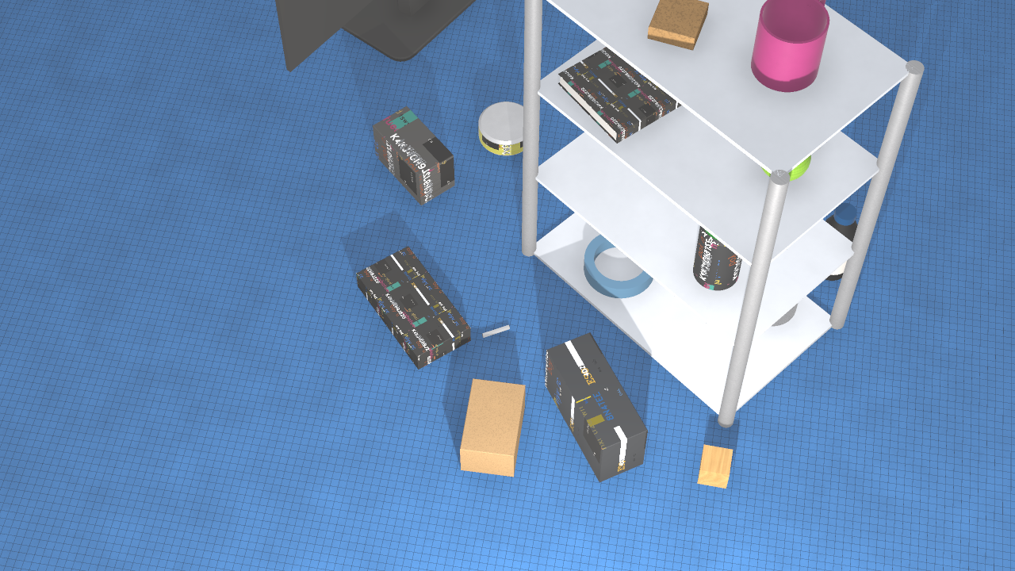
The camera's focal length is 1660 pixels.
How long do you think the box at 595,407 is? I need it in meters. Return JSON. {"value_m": 0.19}
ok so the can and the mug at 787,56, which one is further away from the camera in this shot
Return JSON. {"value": "can"}
